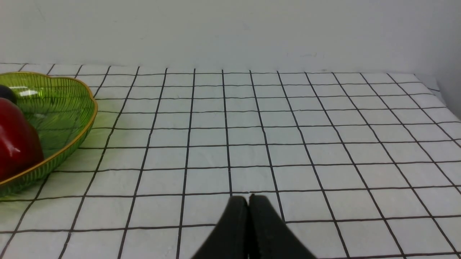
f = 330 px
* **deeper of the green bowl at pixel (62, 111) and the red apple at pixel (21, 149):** green bowl
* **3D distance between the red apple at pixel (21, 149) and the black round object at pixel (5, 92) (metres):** 0.15
